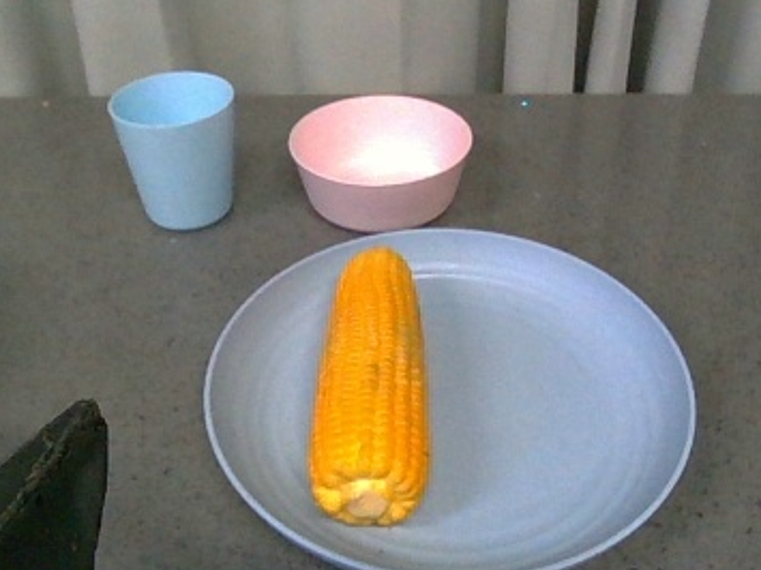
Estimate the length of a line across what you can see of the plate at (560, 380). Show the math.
Actual size ≈ 21.6 cm
Edge pixels: (204, 409), (695, 409)
Size in pixels = 695 − 204 = 491 px
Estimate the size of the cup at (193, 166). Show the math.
Actual size ≈ 10.1 cm
Edge pixels: (162, 73), (212, 222)
Size in pixels = √((212 − 162)² + (222 − 73)²) = 157 px
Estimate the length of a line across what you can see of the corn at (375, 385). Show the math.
Actual size ≈ 4.6 cm
Edge pixels: (318, 385), (425, 385)
Size in pixels = 425 − 318 = 107 px
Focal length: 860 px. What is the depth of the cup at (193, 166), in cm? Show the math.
Distance = focal length × actual size ÷ size in pixels = 860 × 10.1 ÷ 157 = 55.3 cm
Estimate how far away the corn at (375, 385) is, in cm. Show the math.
Distance = focal length × actual size ÷ size in pixels = 860 × 4.6 ÷ 107 = 37.0 cm
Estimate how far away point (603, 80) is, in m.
0.703
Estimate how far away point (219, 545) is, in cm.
35.2
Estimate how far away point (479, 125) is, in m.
0.660
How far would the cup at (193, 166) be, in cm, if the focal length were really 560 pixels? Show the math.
Distance = focal length × actual size ÷ size in pixels = 560 × 10.1 ÷ 157 = 36.0 cm
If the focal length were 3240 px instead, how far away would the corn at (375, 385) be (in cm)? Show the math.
Distance = focal length × actual size ÷ size in pixels = 3240 × 4.6 ÷ 107 = 139.3 cm
